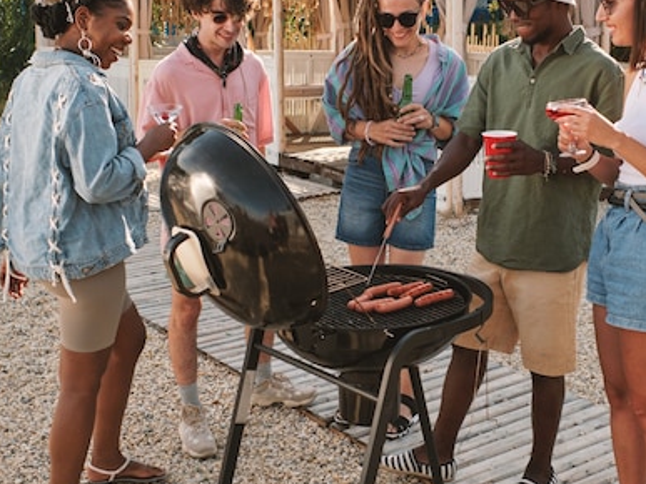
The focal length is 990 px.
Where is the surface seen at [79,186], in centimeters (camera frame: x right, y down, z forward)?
(-73, -17, 297)

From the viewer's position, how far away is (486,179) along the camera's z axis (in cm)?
337

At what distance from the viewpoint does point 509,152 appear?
2.91 meters

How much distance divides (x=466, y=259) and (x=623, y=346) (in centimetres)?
486

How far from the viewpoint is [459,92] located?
3.94 meters

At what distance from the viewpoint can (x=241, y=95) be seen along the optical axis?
4061mm

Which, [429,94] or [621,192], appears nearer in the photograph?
[621,192]

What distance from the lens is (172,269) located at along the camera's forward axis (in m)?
2.73

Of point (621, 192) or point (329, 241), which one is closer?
point (621, 192)

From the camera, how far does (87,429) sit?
3266mm

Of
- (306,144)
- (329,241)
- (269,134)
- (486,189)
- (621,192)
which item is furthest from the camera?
(306,144)

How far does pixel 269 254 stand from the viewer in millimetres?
2561

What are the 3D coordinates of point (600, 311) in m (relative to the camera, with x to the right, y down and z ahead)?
(0.84, 0.21, 2.95)

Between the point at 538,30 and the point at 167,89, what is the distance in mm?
1499

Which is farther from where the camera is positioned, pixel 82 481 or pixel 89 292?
pixel 82 481

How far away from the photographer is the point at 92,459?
12.3ft

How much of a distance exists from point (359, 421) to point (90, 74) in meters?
1.45

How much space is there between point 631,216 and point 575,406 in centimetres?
205

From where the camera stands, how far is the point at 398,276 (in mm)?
3377

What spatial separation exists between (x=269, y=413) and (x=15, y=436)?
3.68 ft

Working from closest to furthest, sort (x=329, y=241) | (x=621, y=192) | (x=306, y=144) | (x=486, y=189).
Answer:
(x=621, y=192)
(x=486, y=189)
(x=329, y=241)
(x=306, y=144)

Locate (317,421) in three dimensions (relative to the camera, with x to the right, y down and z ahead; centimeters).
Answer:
(-2, 81, 446)

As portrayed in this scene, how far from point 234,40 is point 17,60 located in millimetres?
19241
